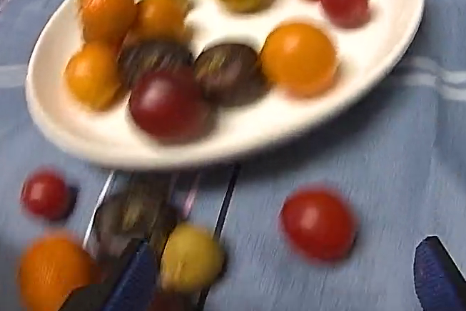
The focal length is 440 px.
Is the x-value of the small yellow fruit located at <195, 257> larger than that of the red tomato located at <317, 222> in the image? No.
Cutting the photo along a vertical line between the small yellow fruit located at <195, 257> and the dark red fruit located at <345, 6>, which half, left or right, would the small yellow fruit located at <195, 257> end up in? Left.
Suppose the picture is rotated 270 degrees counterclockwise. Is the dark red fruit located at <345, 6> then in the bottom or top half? Bottom.
